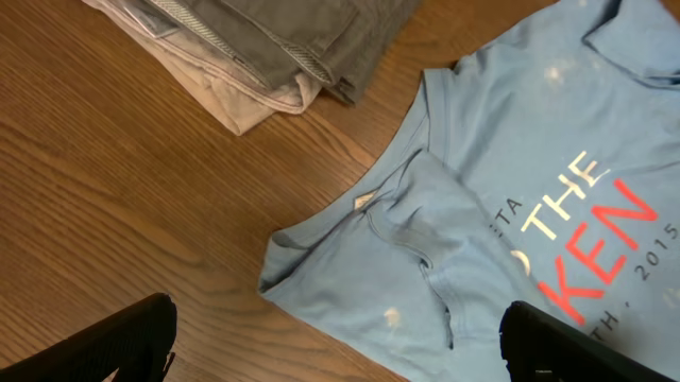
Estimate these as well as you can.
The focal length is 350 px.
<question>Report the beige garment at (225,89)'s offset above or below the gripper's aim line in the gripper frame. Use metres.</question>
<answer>0.024 up</answer>
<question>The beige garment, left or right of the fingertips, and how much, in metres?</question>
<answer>0.093 to the left</answer>
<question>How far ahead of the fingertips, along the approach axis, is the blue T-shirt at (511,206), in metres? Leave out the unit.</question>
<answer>0.207</answer>
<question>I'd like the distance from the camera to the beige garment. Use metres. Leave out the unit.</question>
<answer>0.277</answer>
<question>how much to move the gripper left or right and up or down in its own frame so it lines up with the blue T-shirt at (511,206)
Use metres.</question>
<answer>0.156 to the right / 0.078 down</answer>
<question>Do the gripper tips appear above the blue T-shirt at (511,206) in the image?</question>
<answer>no</answer>
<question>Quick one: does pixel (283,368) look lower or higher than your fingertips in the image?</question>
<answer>lower</answer>
